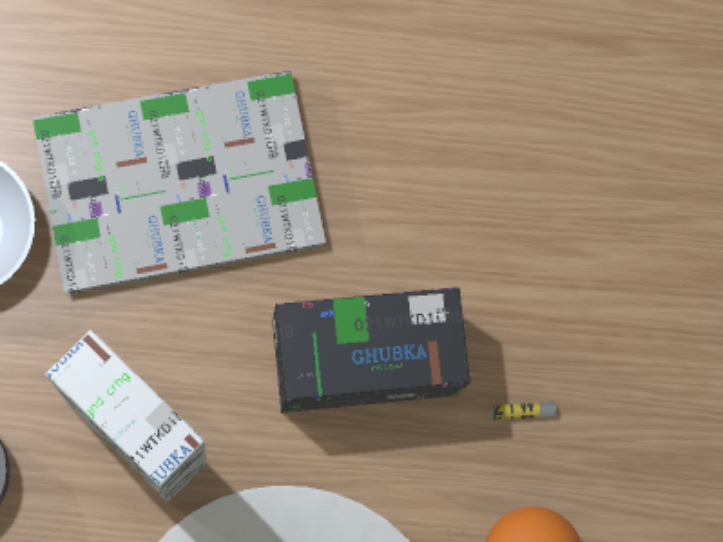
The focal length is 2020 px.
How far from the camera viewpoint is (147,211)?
141.0 cm

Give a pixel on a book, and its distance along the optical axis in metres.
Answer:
[178, 182], 1.415 metres

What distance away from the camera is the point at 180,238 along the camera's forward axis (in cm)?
140.9

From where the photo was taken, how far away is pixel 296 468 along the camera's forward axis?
55.19 inches

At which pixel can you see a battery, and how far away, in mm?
(524, 410), 1409 mm

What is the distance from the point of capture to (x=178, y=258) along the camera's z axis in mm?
1406

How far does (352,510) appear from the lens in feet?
4.533

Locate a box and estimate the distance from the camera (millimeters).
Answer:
[370, 348], 1334 millimeters

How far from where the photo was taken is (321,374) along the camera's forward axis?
4.360 feet
